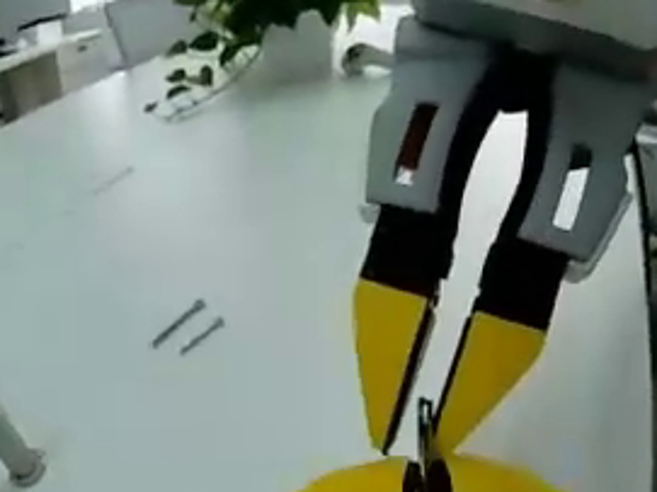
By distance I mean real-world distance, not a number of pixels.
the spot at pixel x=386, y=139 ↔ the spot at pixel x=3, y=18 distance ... 5.752 m.
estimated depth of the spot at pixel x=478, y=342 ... 0.131 m.
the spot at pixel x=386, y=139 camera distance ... 0.148 m.
